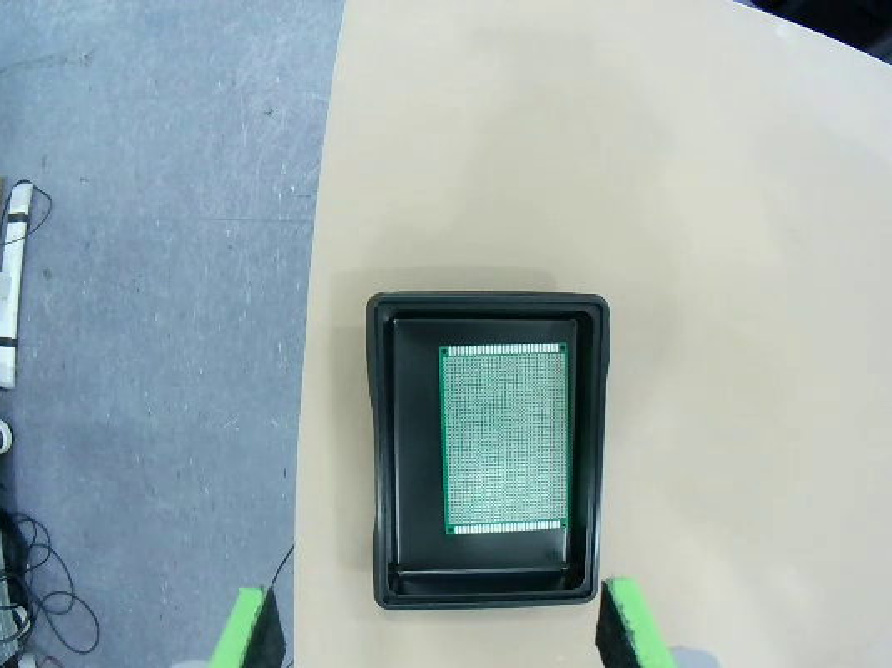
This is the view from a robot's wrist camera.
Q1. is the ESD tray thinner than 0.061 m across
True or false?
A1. false

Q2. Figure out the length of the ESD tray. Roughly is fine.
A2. 0.19 m end to end.

